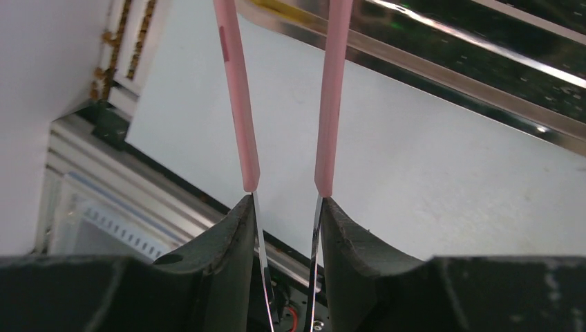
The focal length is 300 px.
Q1. Determine whether the point at (115, 173) is positioned farther from the camera than the point at (41, 253).
A1. No.

Q2. what is distance between the point at (519, 209) and the point at (504, 35)
Report lengths in inches.
A2. Roughly 6.1 inches.

Q3. How far does the point at (552, 160) lie from the point of view of this shot (inches)?
A3. Roughly 9.3 inches.

Q4. Distance of the point at (361, 16) from the lens (inches)?
A4. Roughly 8.5 inches.

Q5. Please report the distance between the lens and the point at (519, 209). Report lengths in inches.
A5. Roughly 10.4 inches.

Q6. Which of these two is further from the camera: the point at (475, 148), the point at (504, 35)?
A6. The point at (475, 148).

